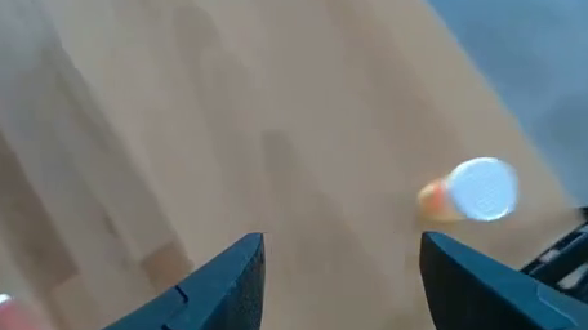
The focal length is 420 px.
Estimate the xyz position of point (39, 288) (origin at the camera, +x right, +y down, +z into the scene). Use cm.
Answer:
(-22.0, 10.7, 36.5)

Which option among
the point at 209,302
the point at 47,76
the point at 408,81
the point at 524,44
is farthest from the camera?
the point at 524,44

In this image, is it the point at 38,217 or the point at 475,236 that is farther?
the point at 38,217

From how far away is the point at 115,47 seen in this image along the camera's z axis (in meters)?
0.248

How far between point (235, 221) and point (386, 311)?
95 mm

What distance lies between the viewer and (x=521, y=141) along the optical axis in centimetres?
24.3

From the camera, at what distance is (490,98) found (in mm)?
249

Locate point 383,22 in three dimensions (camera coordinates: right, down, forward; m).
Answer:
(0.055, -0.087, 0.257)

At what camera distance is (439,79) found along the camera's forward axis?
25.0 cm

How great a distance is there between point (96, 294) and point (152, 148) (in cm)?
19.9

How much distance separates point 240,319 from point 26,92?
0.410 metres

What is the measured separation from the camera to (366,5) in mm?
259

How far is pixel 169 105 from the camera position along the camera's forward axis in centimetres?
24.2

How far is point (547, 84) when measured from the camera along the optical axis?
1295 millimetres

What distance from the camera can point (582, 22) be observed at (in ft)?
4.397

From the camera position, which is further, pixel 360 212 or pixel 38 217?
pixel 38 217

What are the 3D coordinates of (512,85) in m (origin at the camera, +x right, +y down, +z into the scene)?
(0.688, -0.249, 1.290)

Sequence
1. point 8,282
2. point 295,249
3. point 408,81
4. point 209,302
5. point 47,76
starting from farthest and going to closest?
point 47,76, point 8,282, point 408,81, point 295,249, point 209,302

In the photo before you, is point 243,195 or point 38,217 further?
point 38,217

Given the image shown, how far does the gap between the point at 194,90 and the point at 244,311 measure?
185 millimetres

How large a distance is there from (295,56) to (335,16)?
0.119ft

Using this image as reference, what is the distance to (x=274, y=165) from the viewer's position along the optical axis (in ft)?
0.781

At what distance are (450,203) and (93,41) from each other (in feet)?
0.708
